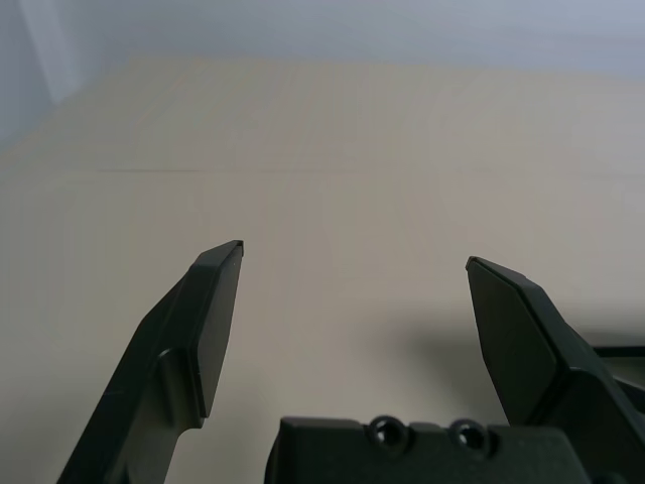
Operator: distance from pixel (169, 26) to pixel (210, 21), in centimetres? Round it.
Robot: ~6 cm
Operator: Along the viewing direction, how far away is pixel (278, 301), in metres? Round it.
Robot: ~0.26 m
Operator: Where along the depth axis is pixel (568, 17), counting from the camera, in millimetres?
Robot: ~613 mm
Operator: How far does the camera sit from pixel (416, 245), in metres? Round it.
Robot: ~0.31 m
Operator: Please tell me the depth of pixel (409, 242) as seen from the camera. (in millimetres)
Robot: ~312 mm
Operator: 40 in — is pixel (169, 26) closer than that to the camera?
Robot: yes
